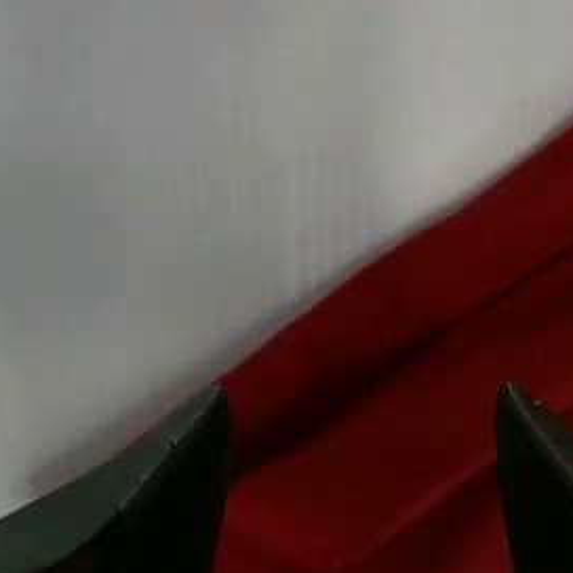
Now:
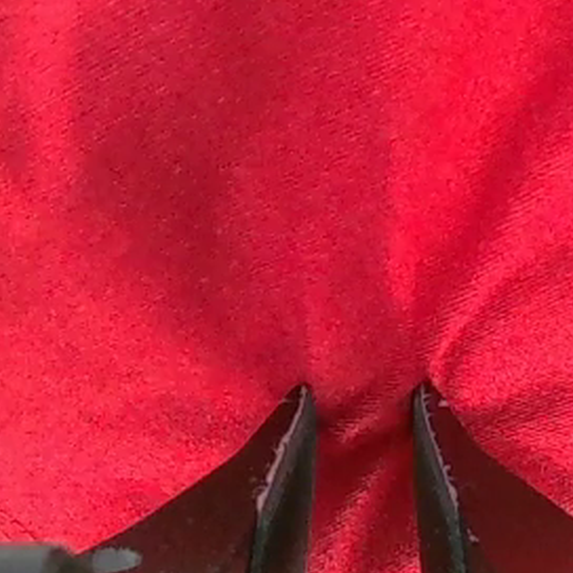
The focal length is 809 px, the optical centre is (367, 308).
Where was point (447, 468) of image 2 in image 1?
on the gripper
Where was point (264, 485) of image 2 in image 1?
on the gripper
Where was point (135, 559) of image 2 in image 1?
on the gripper
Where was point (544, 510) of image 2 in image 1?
on the gripper
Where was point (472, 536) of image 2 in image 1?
on the gripper
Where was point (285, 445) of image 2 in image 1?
on the gripper
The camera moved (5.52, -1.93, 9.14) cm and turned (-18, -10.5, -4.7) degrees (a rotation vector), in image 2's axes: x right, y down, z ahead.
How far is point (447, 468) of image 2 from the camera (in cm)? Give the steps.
In image 1: it moves with the camera, so can't triangulate
Depth by eye ≈ 10.2 cm
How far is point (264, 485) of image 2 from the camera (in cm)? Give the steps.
In image 1: it moves with the camera, so can't triangulate
Depth by eye ≈ 9.6 cm
